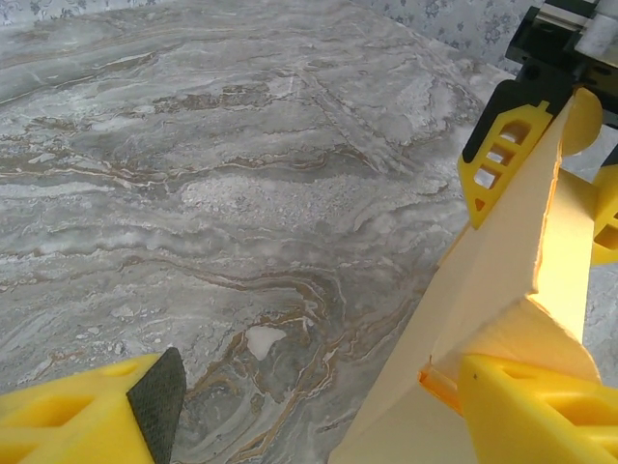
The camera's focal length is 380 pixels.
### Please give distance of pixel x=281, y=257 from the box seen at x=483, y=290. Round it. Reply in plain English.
About 0.16 metres.

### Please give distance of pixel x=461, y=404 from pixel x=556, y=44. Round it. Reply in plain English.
About 0.15 metres.

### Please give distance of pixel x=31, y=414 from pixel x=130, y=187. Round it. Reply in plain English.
About 0.22 metres.

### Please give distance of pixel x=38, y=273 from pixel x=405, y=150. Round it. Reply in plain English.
About 0.31 metres.

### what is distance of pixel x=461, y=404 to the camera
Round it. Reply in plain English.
Roughly 0.09 metres from the viewpoint.

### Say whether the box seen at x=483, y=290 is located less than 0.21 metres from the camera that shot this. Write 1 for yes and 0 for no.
1

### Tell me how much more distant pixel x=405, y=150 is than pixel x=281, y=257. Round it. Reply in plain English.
0.12 metres.

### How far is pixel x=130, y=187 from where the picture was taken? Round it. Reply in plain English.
Its depth is about 0.26 metres.

